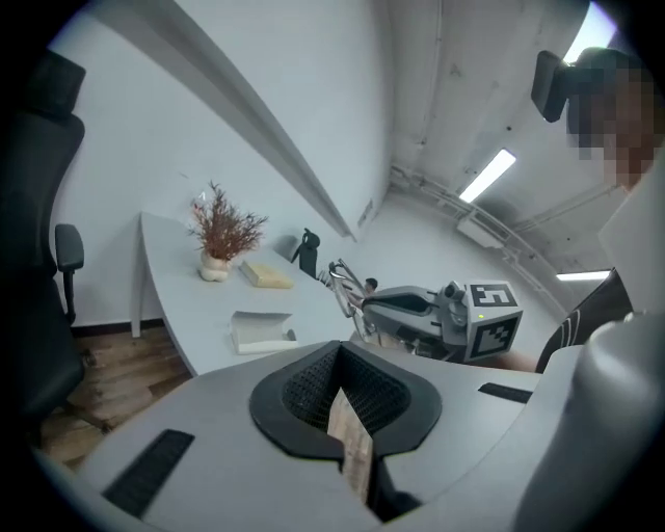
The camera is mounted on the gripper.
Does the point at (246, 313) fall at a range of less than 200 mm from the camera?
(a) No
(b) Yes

a

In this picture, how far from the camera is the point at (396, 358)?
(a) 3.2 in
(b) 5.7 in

a

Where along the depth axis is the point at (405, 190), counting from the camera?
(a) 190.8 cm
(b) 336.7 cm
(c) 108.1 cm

b

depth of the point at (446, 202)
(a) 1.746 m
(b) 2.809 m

b

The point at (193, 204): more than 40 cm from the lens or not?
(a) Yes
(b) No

a

